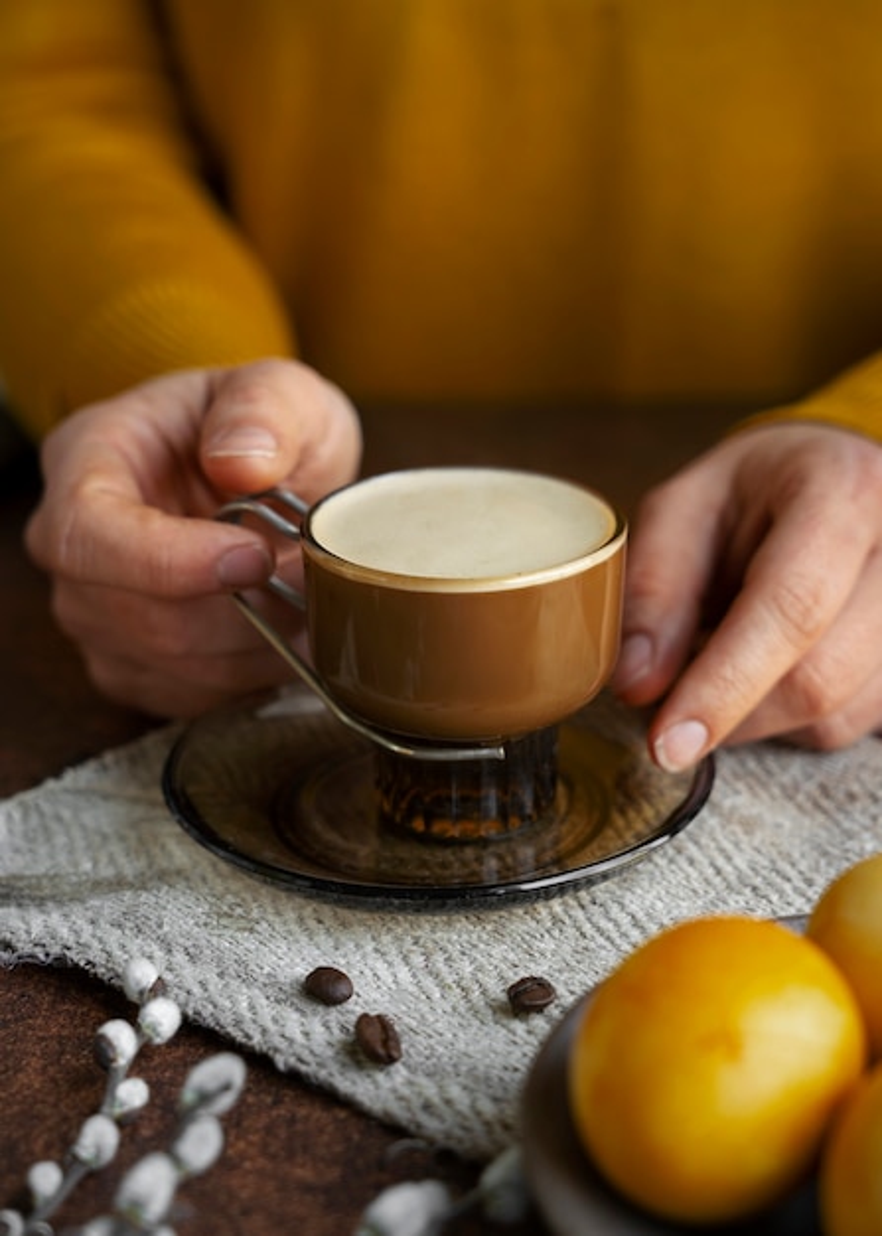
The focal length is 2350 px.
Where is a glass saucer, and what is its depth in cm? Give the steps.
Pixel: (340, 832)
Edges: (166, 796), (687, 820)
Span in the image = sqrt((687 - 166)^2 + (820 - 796)^2) = 522 px
Actual span ≈ 13.7 cm
Distance = focal length * actual span / span in the image = 2350 * 13.7 / 522 = 61.7 cm
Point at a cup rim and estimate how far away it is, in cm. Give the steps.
Pixel: (464, 583)
Edges: (306, 551), (626, 536)
Span in the image = sqrt((626 - 306)^2 + (551 - 536)^2) = 320 px
Actual span ≈ 7.8 cm
Distance = focal length * actual span / span in the image = 2350 * 7.8 / 320 = 57.3 cm
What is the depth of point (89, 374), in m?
0.851
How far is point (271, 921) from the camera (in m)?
0.586
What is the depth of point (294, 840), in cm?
60.8
